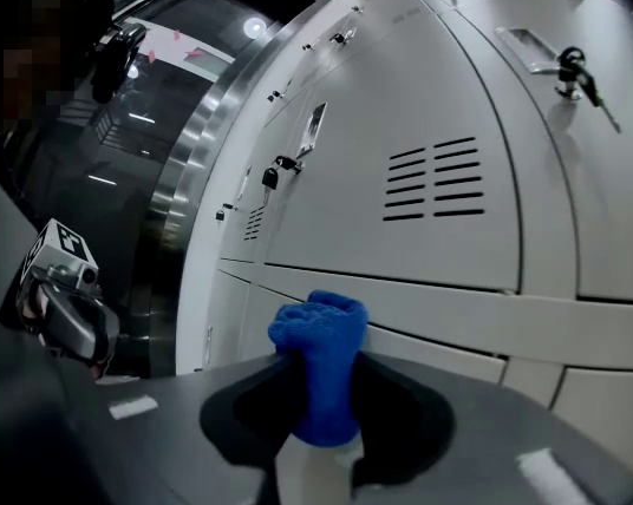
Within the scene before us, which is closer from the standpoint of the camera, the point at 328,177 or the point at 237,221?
the point at 328,177

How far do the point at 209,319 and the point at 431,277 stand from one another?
52.5cm

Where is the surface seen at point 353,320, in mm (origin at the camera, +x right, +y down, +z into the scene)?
(21, 38, 95)

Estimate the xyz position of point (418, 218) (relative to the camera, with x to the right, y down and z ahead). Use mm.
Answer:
(69, -24, 111)

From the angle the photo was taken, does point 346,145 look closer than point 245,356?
Yes

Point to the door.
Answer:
(478, 119)

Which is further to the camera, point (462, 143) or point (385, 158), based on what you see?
point (385, 158)

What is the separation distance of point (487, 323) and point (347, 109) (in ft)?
0.919

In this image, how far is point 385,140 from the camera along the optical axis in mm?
149

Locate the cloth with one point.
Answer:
[324, 351]

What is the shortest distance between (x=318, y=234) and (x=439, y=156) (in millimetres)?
126

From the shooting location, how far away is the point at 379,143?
154mm

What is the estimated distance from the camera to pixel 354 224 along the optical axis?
149 millimetres

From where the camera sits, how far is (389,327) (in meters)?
0.104

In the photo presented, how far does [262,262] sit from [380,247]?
17.8 cm

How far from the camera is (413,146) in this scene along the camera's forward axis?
126 mm

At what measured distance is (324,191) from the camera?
192mm

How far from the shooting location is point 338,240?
0.518 feet

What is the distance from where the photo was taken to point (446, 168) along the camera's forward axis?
103 mm
